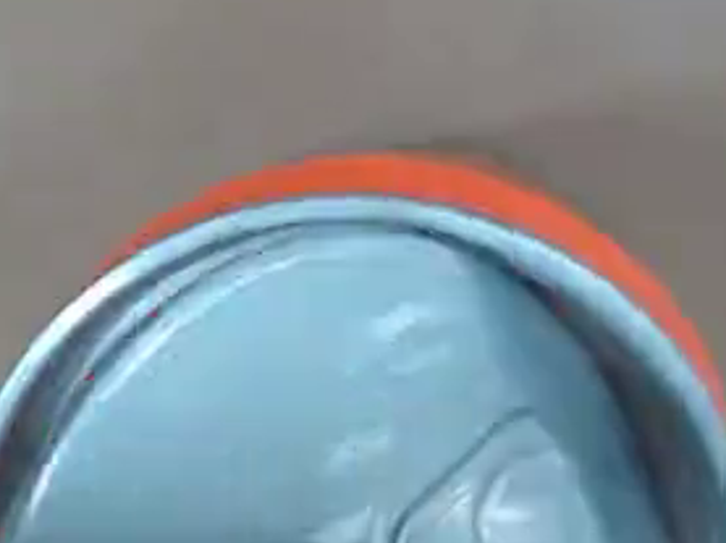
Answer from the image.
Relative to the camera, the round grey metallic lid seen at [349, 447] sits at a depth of 16.7 cm.
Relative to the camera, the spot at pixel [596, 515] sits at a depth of 16.8 cm.
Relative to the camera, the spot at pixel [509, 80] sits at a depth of 39.2 cm.
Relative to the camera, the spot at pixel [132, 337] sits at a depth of 16.8 cm.
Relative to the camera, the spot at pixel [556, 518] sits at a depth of 16.7 cm.
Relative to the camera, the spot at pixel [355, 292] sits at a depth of 16.4 cm.
